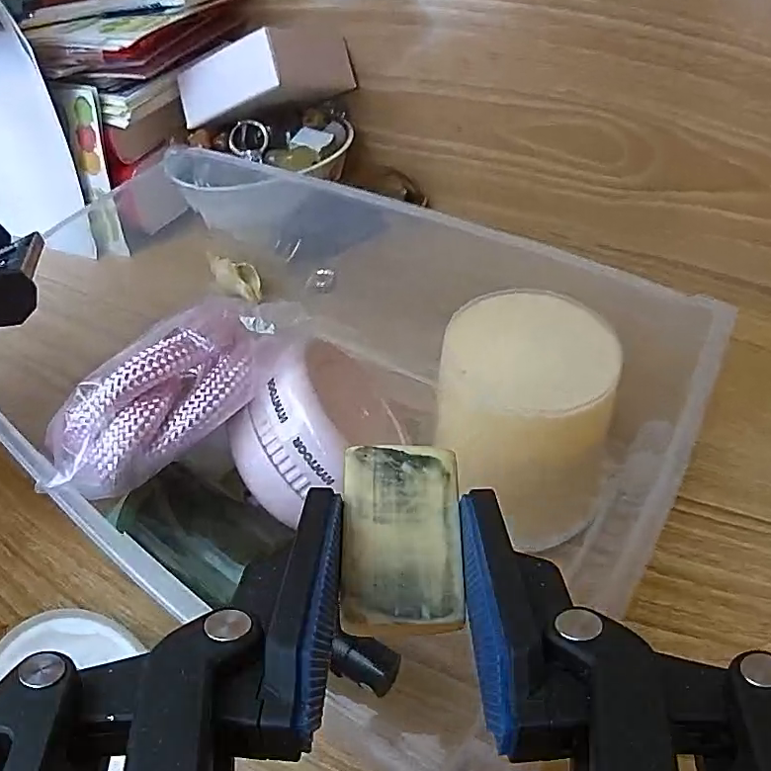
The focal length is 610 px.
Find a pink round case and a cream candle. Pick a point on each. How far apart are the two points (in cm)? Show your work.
Pink round case: at (305, 454), depth ≈ 16.3 cm
Cream candle: at (528, 409), depth ≈ 15.8 cm
Difference in the image plane ≈ 6.0 cm
Depth difference = 16.3 - 15.8 = 0.5 cm
Straight-line distance = √(difference in the image plane² + depth difference²) = √(6.0² + 0.5²) = 6.0 cm
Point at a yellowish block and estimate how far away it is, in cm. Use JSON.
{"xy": [403, 538], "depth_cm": 11.3}
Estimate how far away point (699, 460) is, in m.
0.226
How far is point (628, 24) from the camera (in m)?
0.250
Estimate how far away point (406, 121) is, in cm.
33.9
